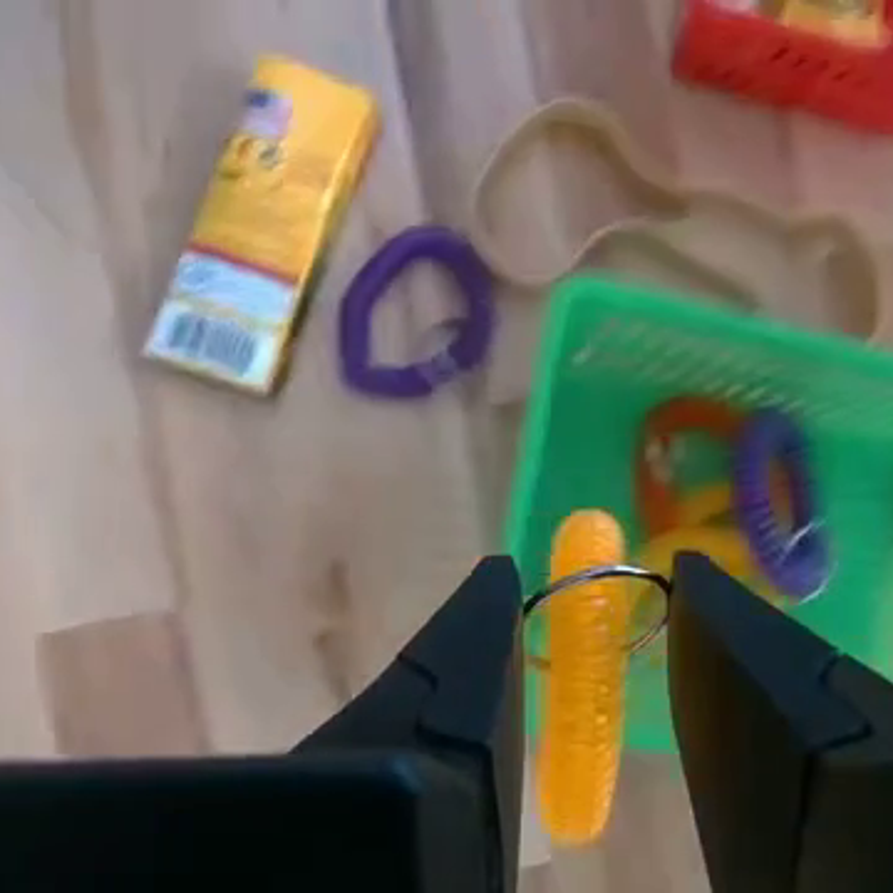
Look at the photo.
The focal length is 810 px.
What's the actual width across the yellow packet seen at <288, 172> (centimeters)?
3.6 cm
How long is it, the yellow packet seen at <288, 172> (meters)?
0.094 m
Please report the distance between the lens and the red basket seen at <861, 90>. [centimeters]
25.2 cm
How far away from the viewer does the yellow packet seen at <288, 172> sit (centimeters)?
23.3 cm
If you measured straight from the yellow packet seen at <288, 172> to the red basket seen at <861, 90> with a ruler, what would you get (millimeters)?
179 mm
